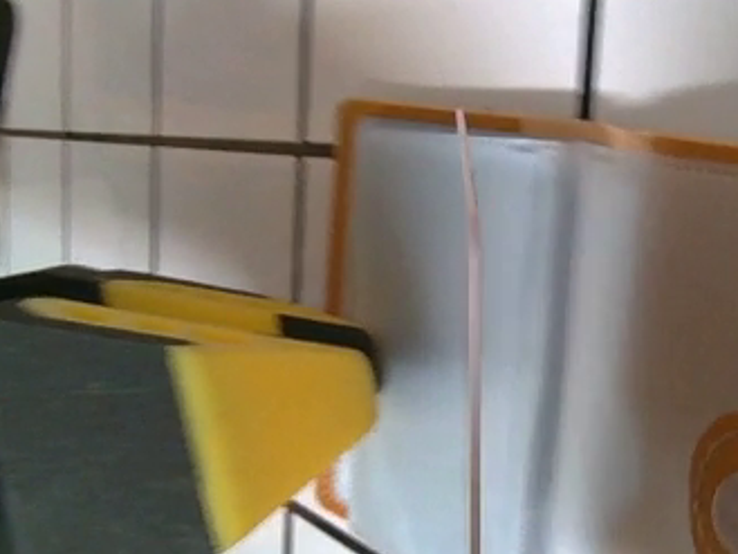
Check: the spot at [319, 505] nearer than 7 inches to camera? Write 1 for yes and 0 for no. 0
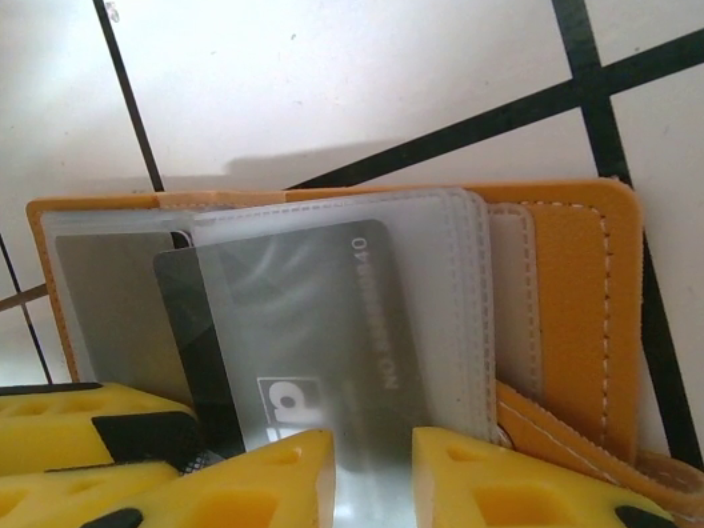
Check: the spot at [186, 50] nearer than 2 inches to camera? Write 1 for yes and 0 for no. 0
